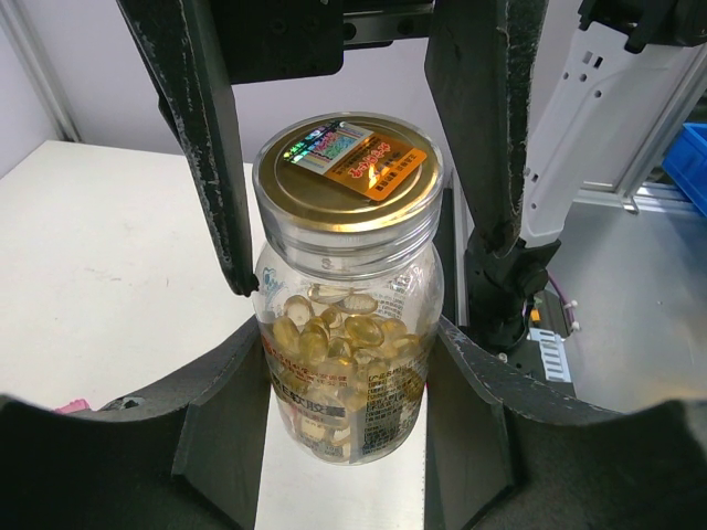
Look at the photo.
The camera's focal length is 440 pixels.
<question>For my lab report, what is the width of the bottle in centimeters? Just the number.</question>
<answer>5</answer>
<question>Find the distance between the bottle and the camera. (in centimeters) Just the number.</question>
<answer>8</answer>
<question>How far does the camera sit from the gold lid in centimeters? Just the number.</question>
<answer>8</answer>
